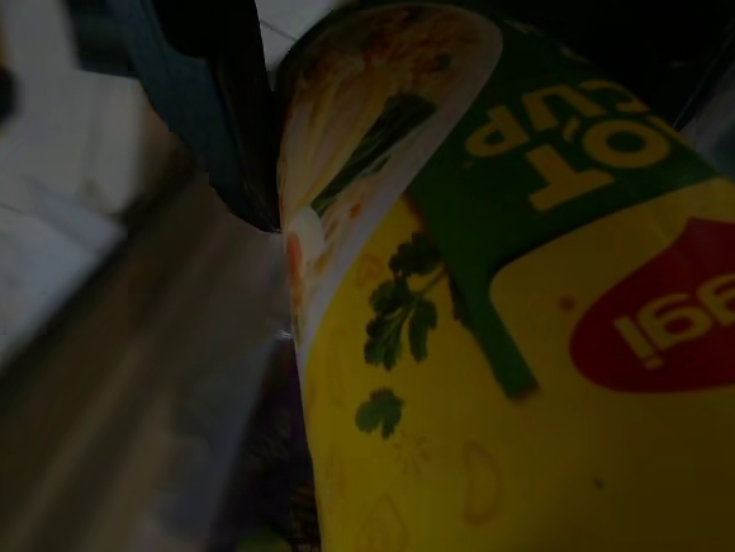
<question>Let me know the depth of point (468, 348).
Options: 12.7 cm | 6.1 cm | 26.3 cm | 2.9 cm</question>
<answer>6.1 cm</answer>
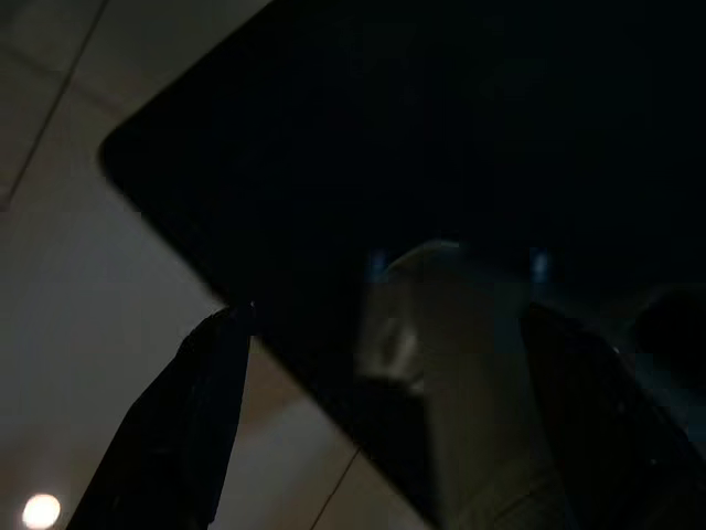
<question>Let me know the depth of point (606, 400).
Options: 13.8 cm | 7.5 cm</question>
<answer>7.5 cm</answer>
